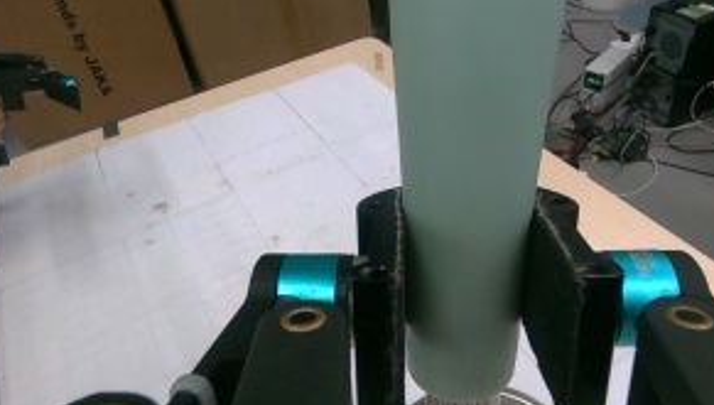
range delta the point at x=621, y=114 minus the point at x=688, y=342	161cm
range to the point at x=472, y=15	7cm
d_depth(the point at x=320, y=6, the point at x=587, y=300)	210cm
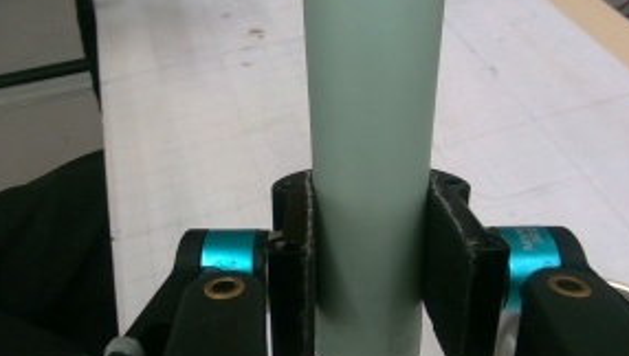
range delta the point at x=625, y=216 minus the point at x=214, y=293	29cm
range to the point at x=381, y=126	8cm
d_depth(the point at x=29, y=78, the point at x=258, y=9)	105cm
